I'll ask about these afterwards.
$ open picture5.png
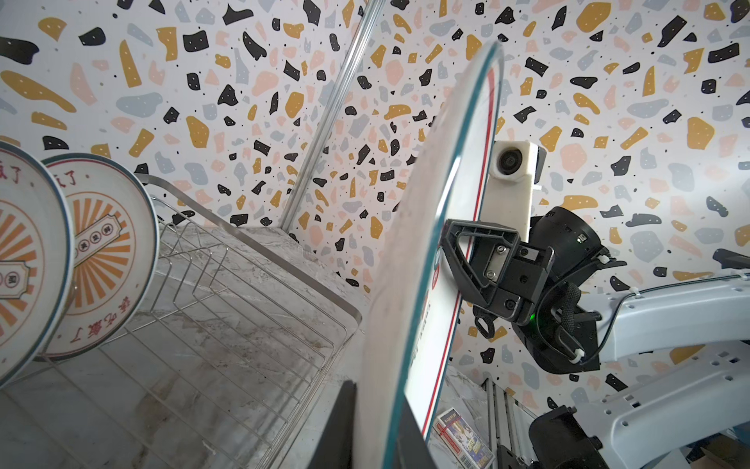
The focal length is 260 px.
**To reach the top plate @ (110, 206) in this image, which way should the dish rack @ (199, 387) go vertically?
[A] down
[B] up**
[B]

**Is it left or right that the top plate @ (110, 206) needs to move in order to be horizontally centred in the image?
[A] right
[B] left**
[A]

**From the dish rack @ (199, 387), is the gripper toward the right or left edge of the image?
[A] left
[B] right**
[B]

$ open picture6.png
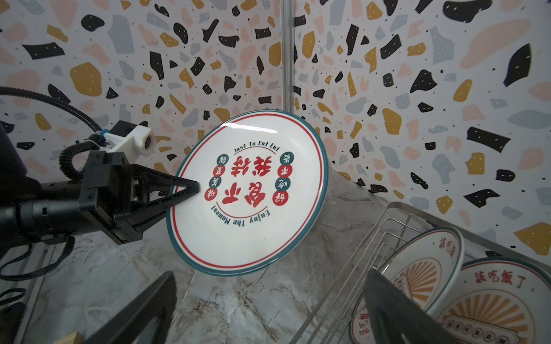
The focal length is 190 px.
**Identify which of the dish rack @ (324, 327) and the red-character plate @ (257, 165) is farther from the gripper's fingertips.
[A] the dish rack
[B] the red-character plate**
[A]

